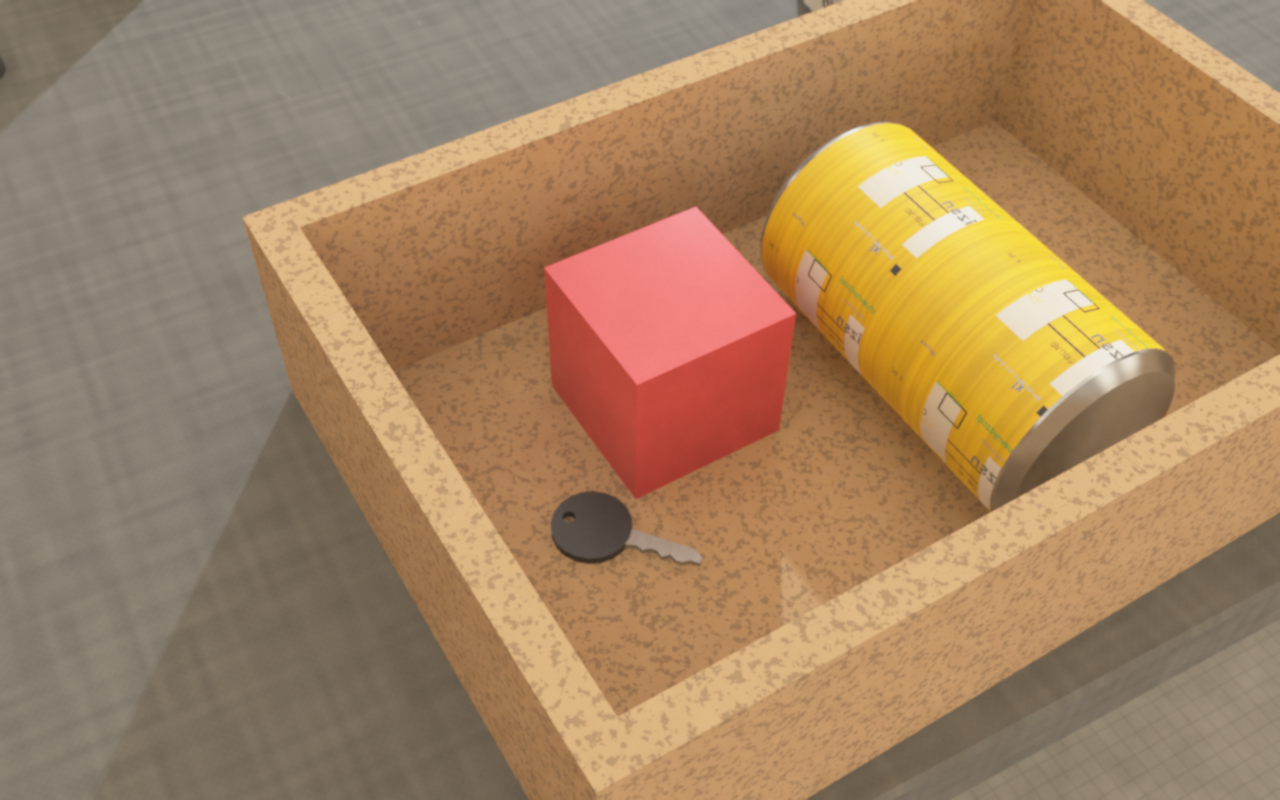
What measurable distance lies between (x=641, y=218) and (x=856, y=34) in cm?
9.4

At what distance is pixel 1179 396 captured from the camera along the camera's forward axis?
1.431 ft

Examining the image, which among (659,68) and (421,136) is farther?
(421,136)

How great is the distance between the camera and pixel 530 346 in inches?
17.61

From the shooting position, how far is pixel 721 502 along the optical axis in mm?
407

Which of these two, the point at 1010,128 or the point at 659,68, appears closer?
the point at 659,68

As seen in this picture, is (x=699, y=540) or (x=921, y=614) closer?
(x=921, y=614)

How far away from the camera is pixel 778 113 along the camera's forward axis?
45.5 cm

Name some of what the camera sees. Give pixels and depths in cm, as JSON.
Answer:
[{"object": "key", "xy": [607, 532], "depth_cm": 39.6}, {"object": "cube", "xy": [667, 349], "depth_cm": 37.5}]

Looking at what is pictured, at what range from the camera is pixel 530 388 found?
43.5cm

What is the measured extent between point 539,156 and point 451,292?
0.053 metres

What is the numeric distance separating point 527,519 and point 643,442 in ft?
0.145

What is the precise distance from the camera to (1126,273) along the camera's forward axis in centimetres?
47.3

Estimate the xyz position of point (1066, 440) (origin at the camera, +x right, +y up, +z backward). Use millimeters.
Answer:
(115, -11, -363)

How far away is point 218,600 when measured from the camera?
386 mm

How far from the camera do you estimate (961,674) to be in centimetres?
34.9

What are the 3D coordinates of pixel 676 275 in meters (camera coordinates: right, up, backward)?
(0.011, 0.037, -0.394)

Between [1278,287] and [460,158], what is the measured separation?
0.874ft
